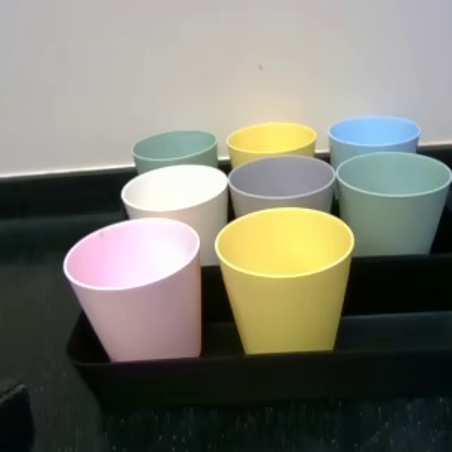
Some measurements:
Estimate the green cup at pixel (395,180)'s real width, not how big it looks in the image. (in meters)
Just about 0.068 m.
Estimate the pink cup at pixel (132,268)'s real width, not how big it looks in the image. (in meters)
Just about 0.066 m.
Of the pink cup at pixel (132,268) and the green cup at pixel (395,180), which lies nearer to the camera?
That would be the pink cup.
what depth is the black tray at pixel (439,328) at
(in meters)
Maybe 0.327 m.
